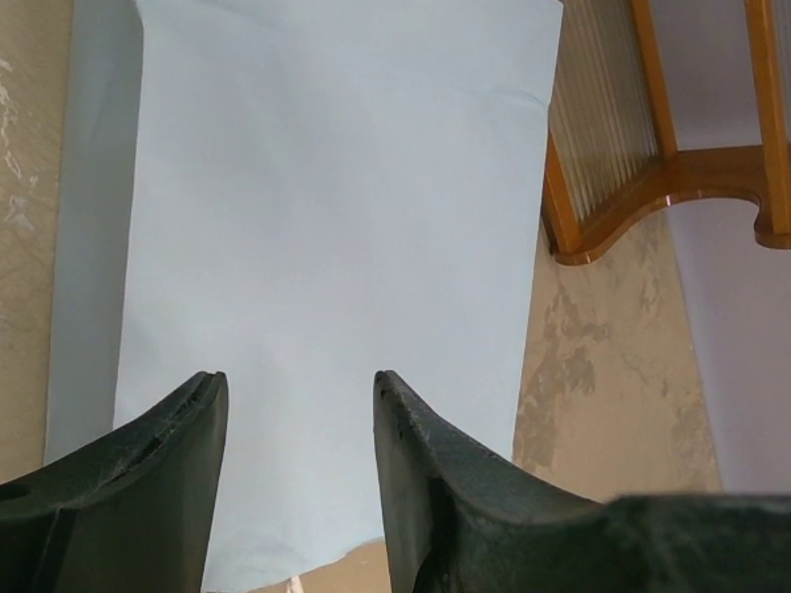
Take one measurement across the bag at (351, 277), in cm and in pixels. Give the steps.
Actual size ~ 23.3 cm
Edges: (54, 255), (531, 291)
Size in pixels = sqrt((531 - 54)**2 + (291 - 255)**2) = 478 px
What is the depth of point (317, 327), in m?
0.232
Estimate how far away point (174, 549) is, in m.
0.097
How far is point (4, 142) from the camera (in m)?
0.253
